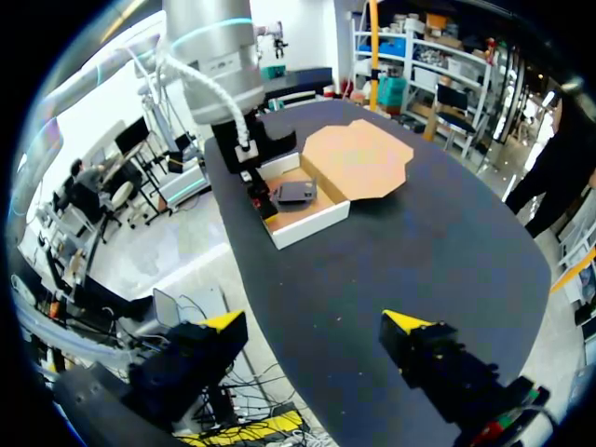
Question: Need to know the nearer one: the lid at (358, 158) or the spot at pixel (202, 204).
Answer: lid at (358, 158)

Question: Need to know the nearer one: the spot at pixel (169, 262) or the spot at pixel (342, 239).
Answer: spot at pixel (342, 239)

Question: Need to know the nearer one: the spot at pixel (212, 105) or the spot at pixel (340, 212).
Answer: spot at pixel (212, 105)

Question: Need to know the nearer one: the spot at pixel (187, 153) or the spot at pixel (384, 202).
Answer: spot at pixel (384, 202)

